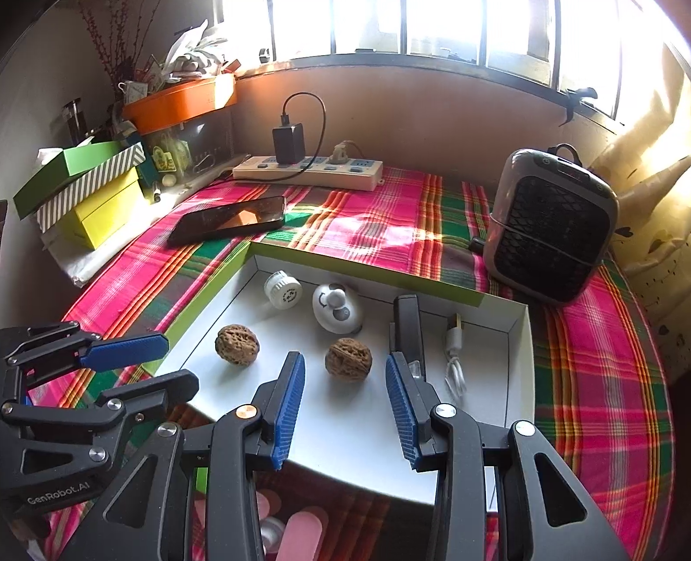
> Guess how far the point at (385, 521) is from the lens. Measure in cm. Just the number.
10.6
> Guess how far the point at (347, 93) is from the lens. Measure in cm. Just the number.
43.2
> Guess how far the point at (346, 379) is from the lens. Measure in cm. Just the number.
16.3
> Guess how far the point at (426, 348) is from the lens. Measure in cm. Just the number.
19.0
